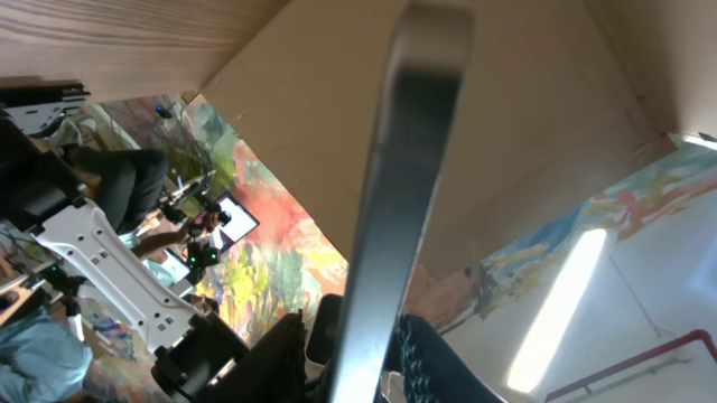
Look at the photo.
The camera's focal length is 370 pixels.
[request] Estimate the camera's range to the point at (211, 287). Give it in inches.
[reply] I'd estimate 120.7 in.
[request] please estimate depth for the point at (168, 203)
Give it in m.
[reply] It's roughly 2.043 m from the lens.
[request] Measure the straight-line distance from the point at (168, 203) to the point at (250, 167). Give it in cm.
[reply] Looks like 68.5 cm.
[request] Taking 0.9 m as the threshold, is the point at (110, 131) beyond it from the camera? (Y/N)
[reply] Y
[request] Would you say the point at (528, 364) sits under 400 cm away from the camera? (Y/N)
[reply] Y
